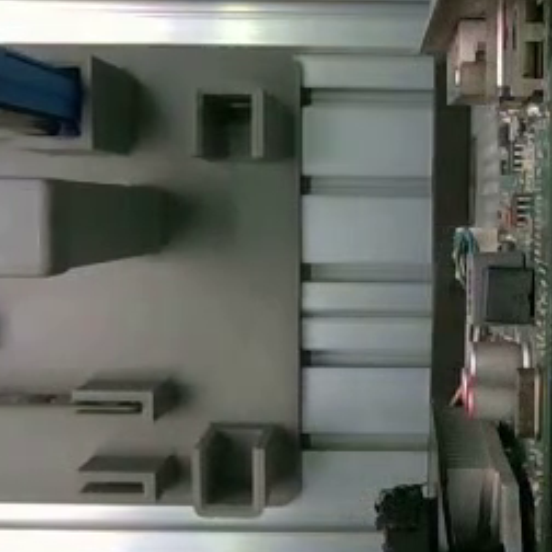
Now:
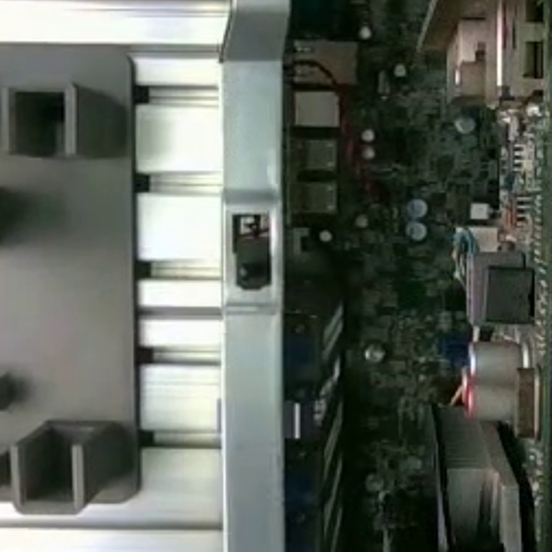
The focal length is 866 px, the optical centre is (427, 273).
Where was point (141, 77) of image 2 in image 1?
[307, 80]
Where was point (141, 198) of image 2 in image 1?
[306, 200]
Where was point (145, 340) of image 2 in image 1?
[309, 343]
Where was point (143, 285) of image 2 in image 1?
[308, 288]
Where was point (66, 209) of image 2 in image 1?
[234, 211]
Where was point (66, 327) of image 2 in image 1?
[231, 330]
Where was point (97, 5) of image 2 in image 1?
[266, 7]
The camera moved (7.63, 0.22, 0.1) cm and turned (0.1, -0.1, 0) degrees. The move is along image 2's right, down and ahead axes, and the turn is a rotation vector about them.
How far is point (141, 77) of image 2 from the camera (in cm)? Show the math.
Match in image 1: (307, 80)
Lens distortion: small
Corrected for the turn = (307, 80) rotated by (-0.1, 0.1, 0) degrees = (309, 82)
Disparity in x = 309 - 141 = 168 px
Pixels from centre = 309 - 427 = -118 px
Depth = (focal length * move right - pixels from centre * move ahead) / disparity = (866 * 7.63 - (-118) * 0.1) / 168 = (6607.58 - (-11.8)) / 168 = 6619.38 / 168 = 39.4 cm
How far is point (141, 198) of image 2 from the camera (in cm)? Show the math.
Match in image 1: (306, 200)
Lens distortion: small
Corrected for the turn = (306, 200) rotated by (-0.1, 0.1, 0) degrees = (308, 202)
Disparity in x = 308 - 141 = 167 px
Pixels from centre = 308 - 427 = -119 px
Depth = (focal length * move right - pixels from centre * move ahead) / disparity = (866 * 7.63 - (-119) * 0.1) / 167 = (6607.58 - (-11.9)) / 167 = 6619.48 / 167 = 39.6 cm
